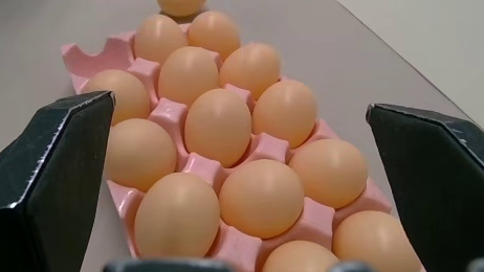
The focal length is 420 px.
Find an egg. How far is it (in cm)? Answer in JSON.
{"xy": [263, 191], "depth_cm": 19.8}
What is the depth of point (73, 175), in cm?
7.1
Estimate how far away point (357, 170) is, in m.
0.221
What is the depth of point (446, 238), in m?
0.071
